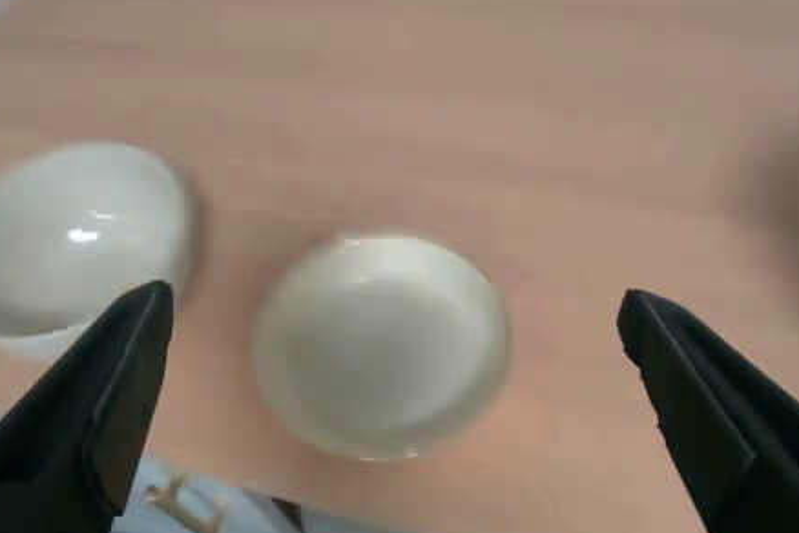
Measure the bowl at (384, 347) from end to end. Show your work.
Physical size ≈ 14.7 cm
Endpoints: (252, 347), (509, 347)
Size in pixels = 509 - 252 = 257 px
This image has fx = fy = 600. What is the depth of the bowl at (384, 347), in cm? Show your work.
Depth = focal length × physical size / size in pixels = 600 × 14.7 / 257 = 34.3 cm
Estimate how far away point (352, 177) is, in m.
0.420
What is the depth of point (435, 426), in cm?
31.4
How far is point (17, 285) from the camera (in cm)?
38.2
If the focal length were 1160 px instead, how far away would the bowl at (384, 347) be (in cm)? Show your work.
Depth = focal length × physical size / size in pixels = 1160 × 14.7 / 257 = 66.4 cm
